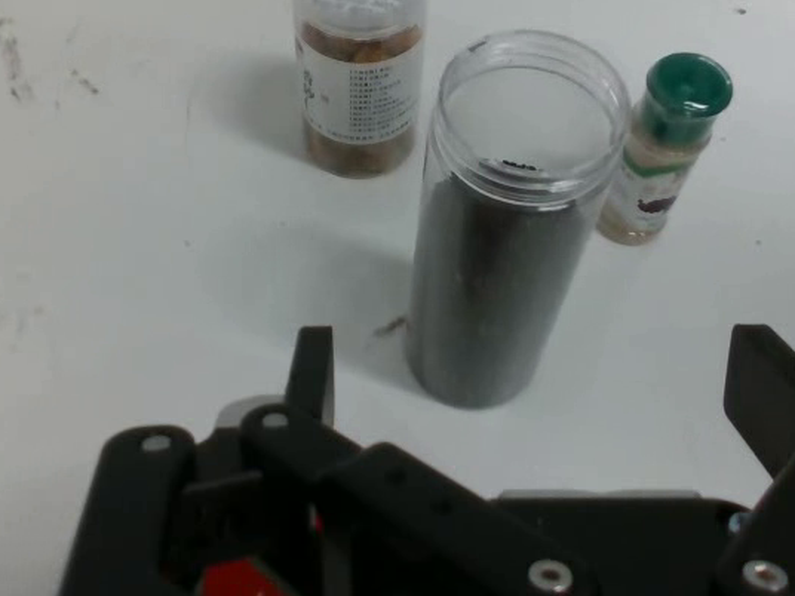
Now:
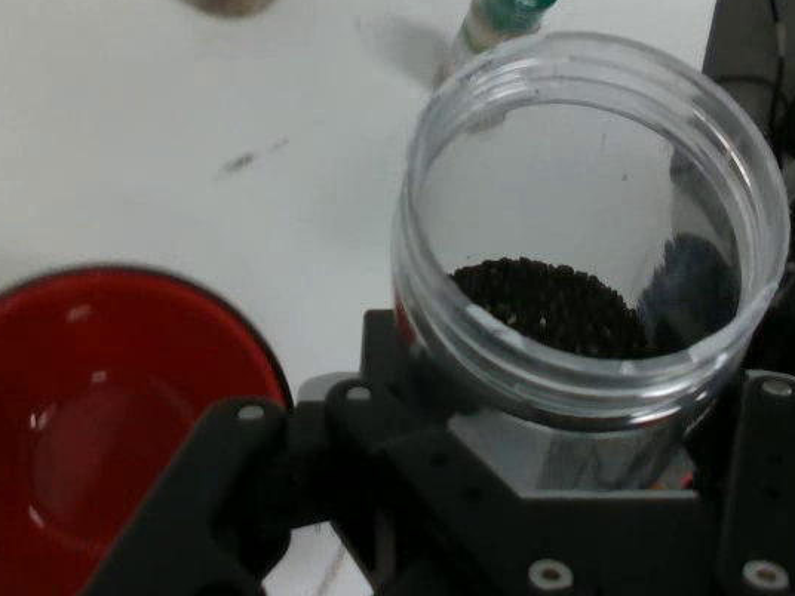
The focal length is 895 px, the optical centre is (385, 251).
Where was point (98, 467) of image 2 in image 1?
out of view
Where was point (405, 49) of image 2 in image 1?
hidden
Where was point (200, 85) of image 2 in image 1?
[343, 245]
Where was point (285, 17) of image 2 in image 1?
[422, 167]
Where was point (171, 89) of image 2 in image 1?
[313, 253]
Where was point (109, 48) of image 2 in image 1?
[247, 219]
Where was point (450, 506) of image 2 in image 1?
on the gripper
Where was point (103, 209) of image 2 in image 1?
[253, 386]
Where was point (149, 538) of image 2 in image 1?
on the gripper
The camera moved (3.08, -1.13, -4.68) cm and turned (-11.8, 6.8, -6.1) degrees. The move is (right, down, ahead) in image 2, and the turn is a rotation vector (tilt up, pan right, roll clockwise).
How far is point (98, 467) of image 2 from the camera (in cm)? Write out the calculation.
In image 1: out of view, so can't triangulate
Depth by eye ~ 41.3 cm
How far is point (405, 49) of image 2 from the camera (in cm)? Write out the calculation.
In image 1: hidden, so can't triangulate
Depth by eye ~ 52.7 cm
